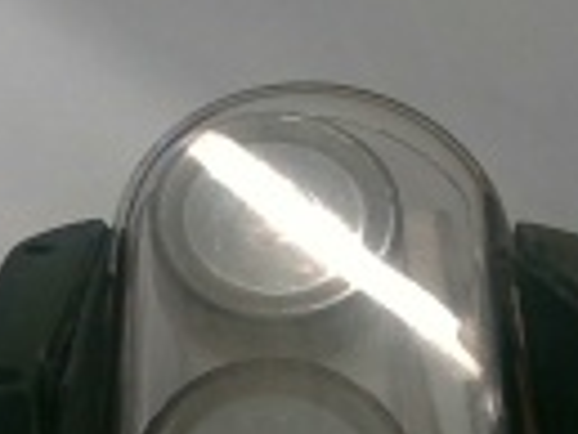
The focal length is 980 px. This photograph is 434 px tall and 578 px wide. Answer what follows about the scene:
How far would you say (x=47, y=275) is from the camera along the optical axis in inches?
3.40

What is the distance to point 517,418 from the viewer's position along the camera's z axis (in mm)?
82

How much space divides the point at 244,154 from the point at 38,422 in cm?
3.3

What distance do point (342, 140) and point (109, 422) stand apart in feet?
0.108

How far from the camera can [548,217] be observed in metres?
0.156

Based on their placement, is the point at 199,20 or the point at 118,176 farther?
the point at 199,20

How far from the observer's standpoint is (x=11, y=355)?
0.236 feet

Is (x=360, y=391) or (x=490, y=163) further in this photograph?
(x=490, y=163)

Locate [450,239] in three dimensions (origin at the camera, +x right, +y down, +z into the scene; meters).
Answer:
(0.014, 0.002, 0.087)

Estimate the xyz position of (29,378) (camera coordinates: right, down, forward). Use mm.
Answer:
(-19, 12, 69)

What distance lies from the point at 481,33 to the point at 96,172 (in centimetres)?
7.4

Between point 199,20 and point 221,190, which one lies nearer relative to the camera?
point 221,190

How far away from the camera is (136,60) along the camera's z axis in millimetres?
171

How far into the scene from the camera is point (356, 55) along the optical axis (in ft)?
0.571

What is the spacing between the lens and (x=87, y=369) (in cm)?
8.0

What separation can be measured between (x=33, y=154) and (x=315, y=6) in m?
0.059

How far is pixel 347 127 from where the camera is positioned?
3.60 inches
